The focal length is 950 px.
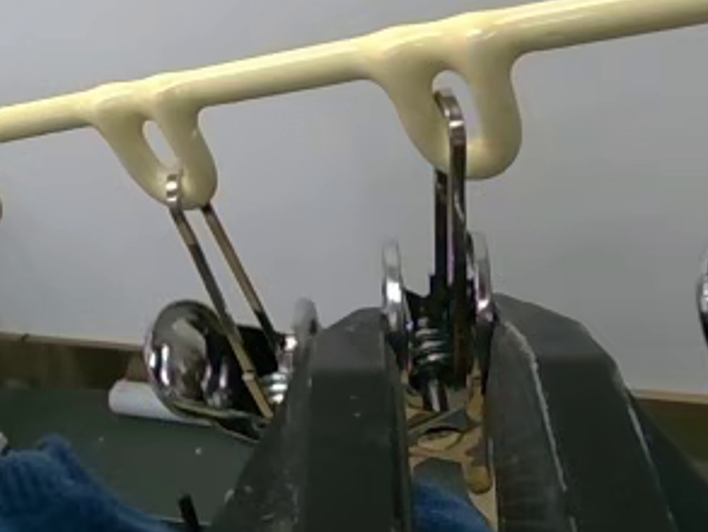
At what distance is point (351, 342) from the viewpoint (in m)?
0.090

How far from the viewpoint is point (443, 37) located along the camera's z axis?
11.3cm

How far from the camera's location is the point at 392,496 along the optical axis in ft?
0.224

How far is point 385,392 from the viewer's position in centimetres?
8.0

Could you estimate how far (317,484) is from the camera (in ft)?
0.228
